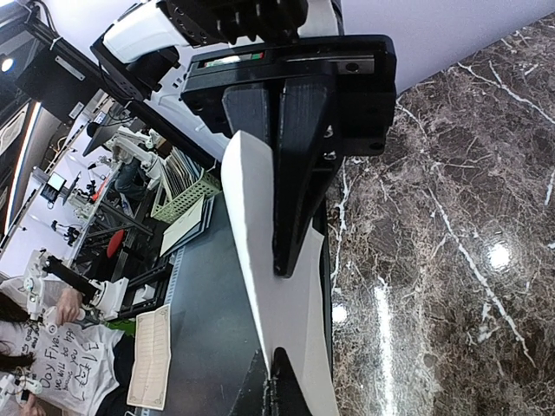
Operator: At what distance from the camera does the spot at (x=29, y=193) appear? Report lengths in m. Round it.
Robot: 2.67 metres
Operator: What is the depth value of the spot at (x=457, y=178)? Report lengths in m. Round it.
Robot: 0.36 metres
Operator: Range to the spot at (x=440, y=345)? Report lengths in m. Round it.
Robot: 0.27 metres
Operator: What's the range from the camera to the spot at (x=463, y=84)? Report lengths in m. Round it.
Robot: 0.43 metres
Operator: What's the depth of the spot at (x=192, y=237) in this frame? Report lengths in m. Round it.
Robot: 0.79 metres
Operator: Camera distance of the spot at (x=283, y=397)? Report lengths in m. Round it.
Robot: 0.06 metres
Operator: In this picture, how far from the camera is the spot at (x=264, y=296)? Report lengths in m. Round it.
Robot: 0.10 metres
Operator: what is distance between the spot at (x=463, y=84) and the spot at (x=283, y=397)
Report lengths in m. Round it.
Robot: 0.58 metres
